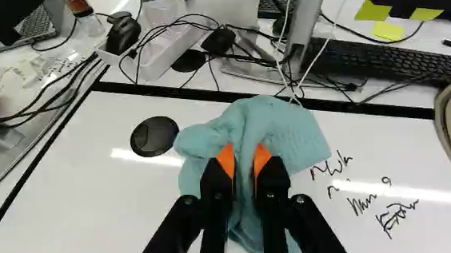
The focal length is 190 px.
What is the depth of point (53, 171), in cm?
32.2
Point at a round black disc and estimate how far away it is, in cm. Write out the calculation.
Location: (153, 136)
Endpoints: (136, 153), (171, 119)
Size in pixels = sqrt((171 - 136)^2 + (153 - 119)^2) = 49 px
Actual size: about 8.8 cm
Distance from the camera = focal length * actual size / size in pixels = 190 * 8.8 / 49 = 34.1 cm
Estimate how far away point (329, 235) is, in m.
0.101
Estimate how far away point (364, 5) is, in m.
0.415
